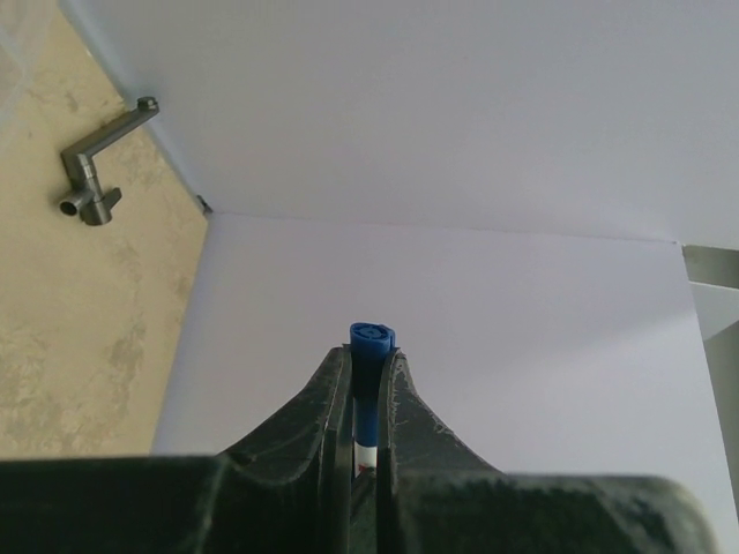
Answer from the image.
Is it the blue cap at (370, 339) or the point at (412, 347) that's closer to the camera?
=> the blue cap at (370, 339)
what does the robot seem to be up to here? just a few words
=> holding a marker near a whiteboard
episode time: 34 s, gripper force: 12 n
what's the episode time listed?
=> the episode time is 34 s.
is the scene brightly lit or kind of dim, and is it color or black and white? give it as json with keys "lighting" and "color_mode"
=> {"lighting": "kind of dim", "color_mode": "color"}
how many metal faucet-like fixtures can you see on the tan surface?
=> there's one metal faucet-like fixture.
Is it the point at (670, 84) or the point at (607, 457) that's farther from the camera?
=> the point at (607, 457)
